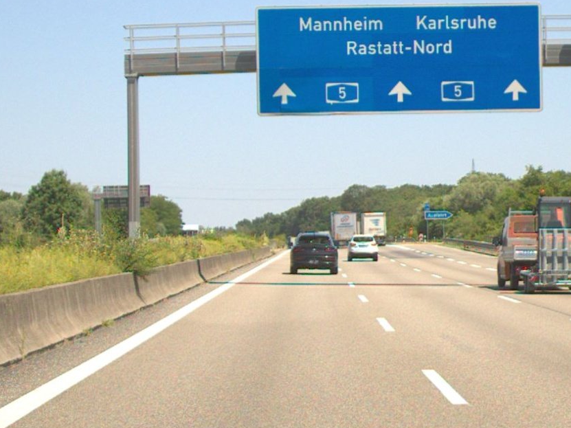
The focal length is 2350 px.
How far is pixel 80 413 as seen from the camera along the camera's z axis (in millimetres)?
20075

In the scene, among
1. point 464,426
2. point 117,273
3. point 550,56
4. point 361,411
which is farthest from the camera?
point 550,56

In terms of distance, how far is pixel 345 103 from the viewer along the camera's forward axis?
3012 inches

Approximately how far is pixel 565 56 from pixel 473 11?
3.35 metres

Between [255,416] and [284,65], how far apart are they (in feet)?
186

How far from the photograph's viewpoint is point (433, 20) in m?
76.5

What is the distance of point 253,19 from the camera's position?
77.3 meters

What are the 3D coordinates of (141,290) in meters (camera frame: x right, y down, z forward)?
(-2.79, 1.48, 45.57)

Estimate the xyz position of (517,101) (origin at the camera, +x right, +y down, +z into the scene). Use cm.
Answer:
(753, -364, 7643)

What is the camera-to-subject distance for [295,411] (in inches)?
811

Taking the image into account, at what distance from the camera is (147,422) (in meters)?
19.3

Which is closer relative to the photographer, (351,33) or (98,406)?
(98,406)

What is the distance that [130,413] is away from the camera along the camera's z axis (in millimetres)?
20196

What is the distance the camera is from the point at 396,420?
65.0 feet

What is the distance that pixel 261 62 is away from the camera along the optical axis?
77.0 meters

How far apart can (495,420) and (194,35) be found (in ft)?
192

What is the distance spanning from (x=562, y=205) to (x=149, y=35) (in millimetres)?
17627

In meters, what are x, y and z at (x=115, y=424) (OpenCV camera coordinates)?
(-1.39, 1.71, 19.34)

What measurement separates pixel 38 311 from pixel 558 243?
40.6 metres

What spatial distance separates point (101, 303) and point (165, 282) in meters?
14.5

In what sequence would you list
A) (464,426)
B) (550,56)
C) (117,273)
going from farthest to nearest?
(550,56) > (117,273) > (464,426)

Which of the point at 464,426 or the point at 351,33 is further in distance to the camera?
the point at 351,33

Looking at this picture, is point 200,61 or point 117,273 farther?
point 200,61
